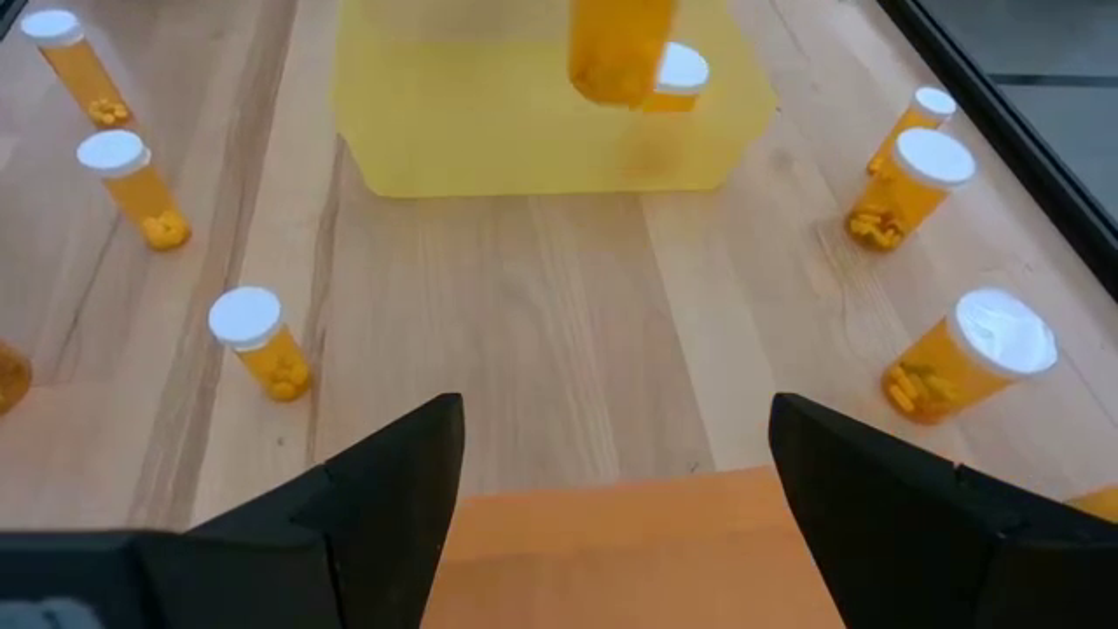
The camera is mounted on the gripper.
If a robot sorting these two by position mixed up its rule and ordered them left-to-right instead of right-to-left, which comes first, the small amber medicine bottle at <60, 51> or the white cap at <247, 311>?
the small amber medicine bottle
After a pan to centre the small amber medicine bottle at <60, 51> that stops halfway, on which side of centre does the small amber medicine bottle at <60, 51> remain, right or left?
left
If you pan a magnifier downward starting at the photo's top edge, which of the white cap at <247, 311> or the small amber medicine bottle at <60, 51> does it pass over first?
the small amber medicine bottle
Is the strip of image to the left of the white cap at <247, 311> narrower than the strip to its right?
yes
